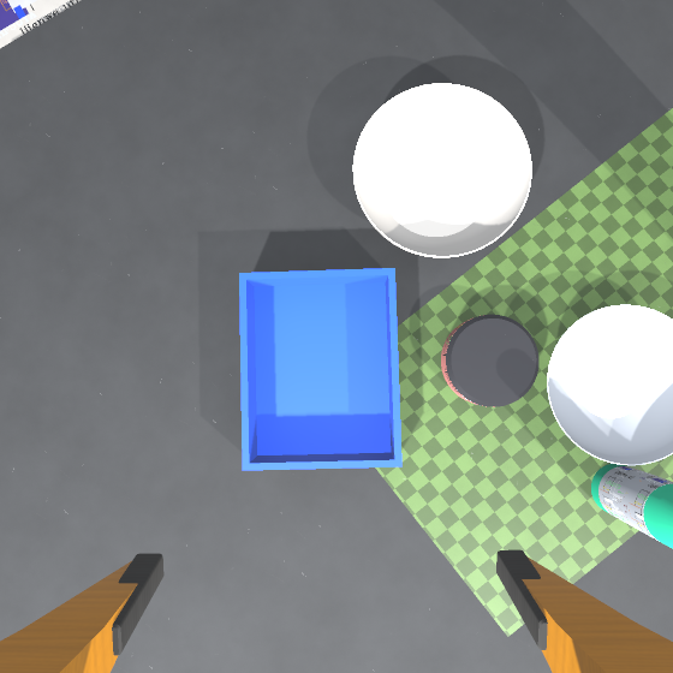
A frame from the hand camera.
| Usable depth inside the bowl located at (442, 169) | 0.04 metres |
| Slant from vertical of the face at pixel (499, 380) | 90° |
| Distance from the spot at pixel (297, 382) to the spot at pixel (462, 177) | 0.26 metres |
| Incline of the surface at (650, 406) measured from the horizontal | 32° |
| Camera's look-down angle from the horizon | 86° |
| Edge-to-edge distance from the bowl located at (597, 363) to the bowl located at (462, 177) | 0.10 metres |
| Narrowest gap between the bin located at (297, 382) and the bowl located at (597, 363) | 0.13 metres |
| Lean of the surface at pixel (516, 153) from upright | 30° |
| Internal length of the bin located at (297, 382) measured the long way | 0.16 metres |
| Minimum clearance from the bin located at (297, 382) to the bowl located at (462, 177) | 0.02 metres |
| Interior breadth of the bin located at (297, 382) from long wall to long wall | 0.13 metres |
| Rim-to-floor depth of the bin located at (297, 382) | 0.04 metres |
